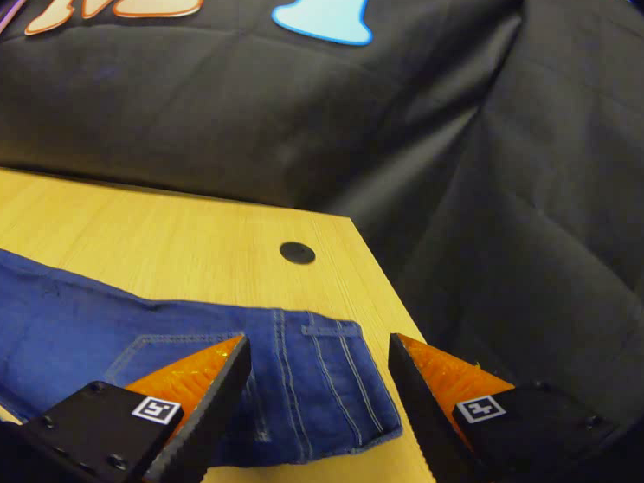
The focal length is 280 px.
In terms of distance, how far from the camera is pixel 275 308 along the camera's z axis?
0.255 meters

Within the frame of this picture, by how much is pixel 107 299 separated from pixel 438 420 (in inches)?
10.50

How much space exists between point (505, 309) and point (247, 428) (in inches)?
20.07

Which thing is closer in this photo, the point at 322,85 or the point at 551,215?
the point at 322,85

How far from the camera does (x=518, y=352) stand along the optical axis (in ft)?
1.333

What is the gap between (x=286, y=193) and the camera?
43.3 cm

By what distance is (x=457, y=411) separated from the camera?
6.9 cm

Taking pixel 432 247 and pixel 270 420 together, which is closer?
pixel 270 420

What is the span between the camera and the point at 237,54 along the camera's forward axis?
0.267m

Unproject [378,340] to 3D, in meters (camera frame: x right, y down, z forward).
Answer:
(0.059, 0.119, 0.269)

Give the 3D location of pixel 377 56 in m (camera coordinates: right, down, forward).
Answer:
(0.084, -0.312, 0.320)

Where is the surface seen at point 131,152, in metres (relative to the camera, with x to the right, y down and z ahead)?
(-0.276, -0.139, 0.308)

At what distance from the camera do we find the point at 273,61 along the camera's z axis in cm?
28.9

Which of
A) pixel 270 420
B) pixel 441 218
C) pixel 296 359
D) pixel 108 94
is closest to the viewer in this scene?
pixel 270 420

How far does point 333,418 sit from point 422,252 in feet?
1.645

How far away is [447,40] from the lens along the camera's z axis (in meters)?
0.323

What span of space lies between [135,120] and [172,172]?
0.107 metres

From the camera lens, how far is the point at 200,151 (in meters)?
0.343

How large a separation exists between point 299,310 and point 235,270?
88 mm

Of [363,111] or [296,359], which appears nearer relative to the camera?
[296,359]

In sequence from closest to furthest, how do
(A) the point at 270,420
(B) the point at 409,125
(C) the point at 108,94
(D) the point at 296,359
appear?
(A) the point at 270,420
(D) the point at 296,359
(C) the point at 108,94
(B) the point at 409,125

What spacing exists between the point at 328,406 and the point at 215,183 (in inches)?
14.13

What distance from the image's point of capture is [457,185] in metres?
0.522
